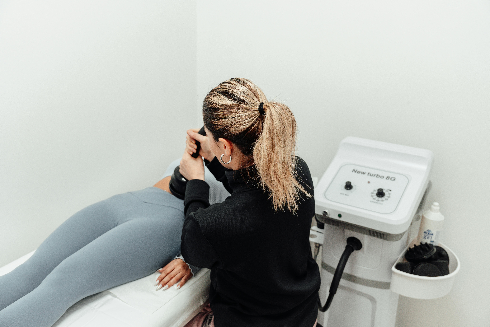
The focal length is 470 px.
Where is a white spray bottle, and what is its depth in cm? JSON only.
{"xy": [430, 226], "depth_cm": 159.5}
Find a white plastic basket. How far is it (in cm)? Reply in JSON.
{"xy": [424, 282], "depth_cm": 145.2}
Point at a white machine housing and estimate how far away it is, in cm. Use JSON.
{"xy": [372, 177], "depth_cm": 156.9}
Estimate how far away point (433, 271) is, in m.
1.462
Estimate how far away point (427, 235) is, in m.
1.599
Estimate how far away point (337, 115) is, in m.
1.887
